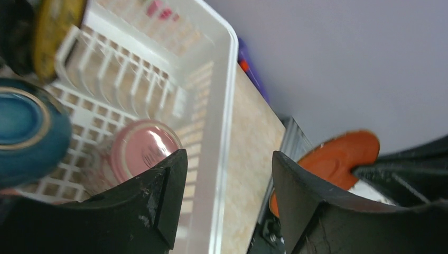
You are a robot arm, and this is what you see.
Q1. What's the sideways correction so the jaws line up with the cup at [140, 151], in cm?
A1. About 9.3 centimetres left.

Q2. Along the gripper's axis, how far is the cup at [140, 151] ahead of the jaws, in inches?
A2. 2.1 inches forward.

